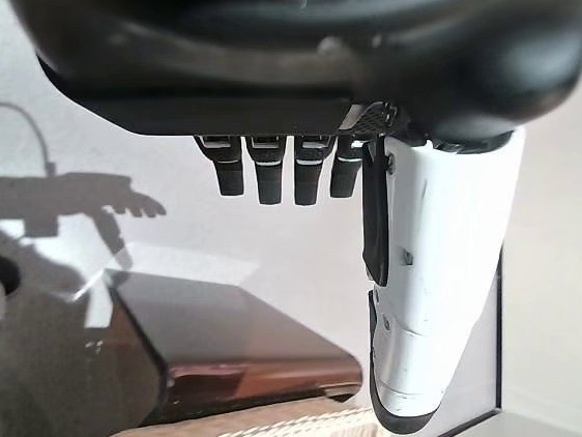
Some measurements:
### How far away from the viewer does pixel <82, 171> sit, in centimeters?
53cm

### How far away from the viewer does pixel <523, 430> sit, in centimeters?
130cm

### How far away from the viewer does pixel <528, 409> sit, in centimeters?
140cm

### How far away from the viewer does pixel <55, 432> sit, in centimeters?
50cm

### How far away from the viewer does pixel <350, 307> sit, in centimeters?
93cm

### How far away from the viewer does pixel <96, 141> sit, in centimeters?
55cm

